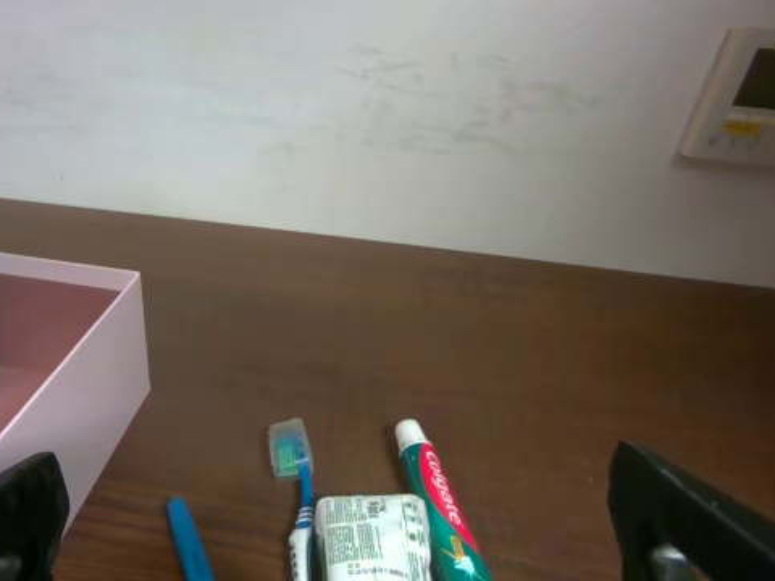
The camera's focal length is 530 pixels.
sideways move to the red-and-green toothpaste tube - right by 2.7 inches
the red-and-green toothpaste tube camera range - 10.0 inches
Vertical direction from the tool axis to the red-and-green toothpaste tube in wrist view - down
